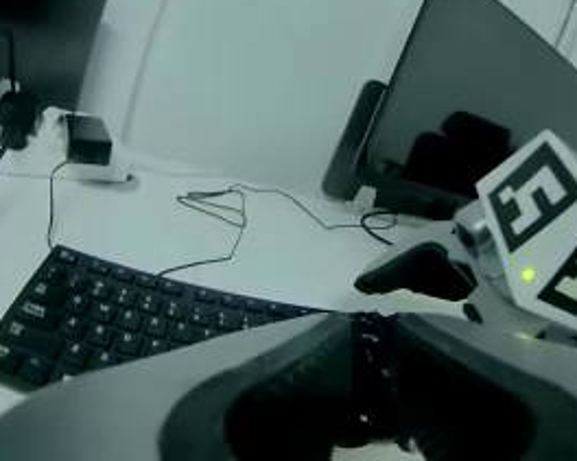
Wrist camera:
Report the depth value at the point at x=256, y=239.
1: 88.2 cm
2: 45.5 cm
2
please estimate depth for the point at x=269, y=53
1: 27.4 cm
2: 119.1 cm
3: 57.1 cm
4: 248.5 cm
3
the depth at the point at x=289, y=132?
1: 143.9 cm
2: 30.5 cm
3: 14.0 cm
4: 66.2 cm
4
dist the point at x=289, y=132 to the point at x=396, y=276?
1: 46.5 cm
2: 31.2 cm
1
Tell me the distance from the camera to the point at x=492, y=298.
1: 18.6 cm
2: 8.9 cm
1
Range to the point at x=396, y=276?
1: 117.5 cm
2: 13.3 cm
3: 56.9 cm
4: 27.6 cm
4
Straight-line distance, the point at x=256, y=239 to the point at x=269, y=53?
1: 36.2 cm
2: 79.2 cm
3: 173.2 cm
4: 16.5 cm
1
